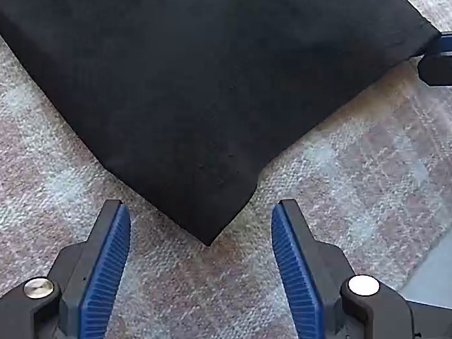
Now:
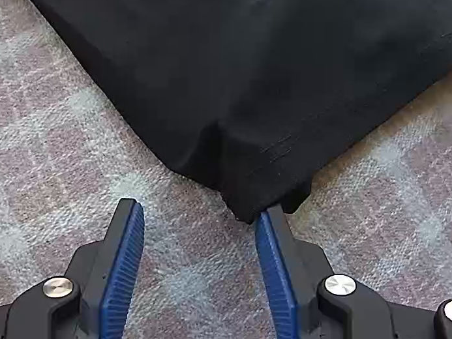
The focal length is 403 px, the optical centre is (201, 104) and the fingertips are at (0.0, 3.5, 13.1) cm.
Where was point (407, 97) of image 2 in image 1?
[342, 99]
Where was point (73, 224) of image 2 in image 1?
[9, 221]
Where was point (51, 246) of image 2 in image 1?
out of view
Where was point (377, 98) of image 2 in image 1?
[312, 100]
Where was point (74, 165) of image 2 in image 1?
[10, 162]
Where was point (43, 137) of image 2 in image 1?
out of view
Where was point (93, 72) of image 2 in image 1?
[31, 68]
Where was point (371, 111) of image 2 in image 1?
[307, 112]
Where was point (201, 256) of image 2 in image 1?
[136, 254]
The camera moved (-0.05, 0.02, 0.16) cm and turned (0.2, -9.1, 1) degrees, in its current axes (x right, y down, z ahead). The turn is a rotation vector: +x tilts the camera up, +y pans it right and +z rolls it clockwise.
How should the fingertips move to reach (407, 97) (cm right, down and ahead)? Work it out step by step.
Match in image 1: (342, 99)
Lens distortion: too large to triangulate
Depth by eye ≈ 15.1 cm
Right of the camera ≈ 8.5 cm
Down from the camera ≈ -0.3 cm
Offset = (right, down, depth) − fingertips = (8.5, -0.3, 15.1) − (0.0, 3.5, 13.1) = (8.5, -3.8, 2.0) cm
Between the fingers? no
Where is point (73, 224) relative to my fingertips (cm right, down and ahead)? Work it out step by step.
Match in image 1: (9, 221)
Lens distortion: too large to triangulate
Depth by eye ≈ 12.5 cm
Right of the camera ≈ -4.2 cm
Down from the camera ≈ 4.0 cm
Offset = (right, down, depth) − fingertips = (-4.2, 4.0, 12.5) − (0.0, 3.5, 13.1) = (-4.2, 0.5, -0.6) cm
Between the fingers? maybe
